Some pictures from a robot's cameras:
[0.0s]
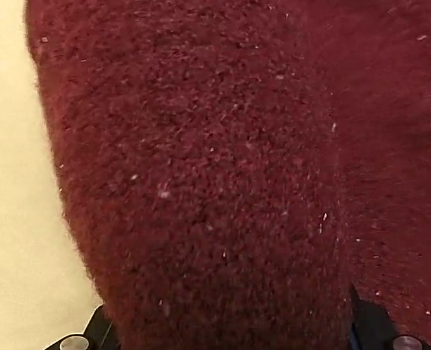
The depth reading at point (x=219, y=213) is 7.9 cm.
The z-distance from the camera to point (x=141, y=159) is 8.4 cm.
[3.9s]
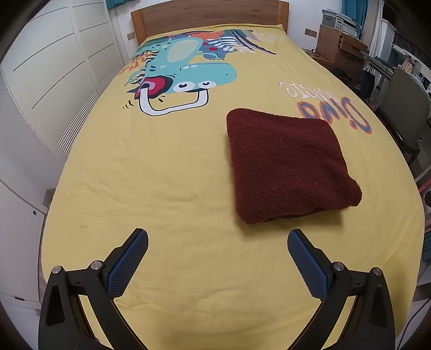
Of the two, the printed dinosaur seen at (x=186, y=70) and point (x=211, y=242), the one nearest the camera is point (x=211, y=242).
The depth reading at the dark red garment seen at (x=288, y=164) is 27.9 cm.
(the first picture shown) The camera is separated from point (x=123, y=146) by 8.6 cm.
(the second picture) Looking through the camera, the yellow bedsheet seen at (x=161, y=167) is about 34.1 cm away.
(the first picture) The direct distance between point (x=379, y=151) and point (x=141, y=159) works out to 13.3 cm.
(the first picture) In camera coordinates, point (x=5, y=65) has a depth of 16.9 cm.
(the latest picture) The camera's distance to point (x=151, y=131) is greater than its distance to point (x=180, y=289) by 18.4 cm.
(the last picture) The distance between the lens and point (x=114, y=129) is 43.7 cm.
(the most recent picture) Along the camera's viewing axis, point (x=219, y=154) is 34.9 cm out.
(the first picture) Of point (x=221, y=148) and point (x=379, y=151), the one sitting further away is point (x=379, y=151).
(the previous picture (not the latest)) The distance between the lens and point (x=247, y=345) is 7.3 cm.
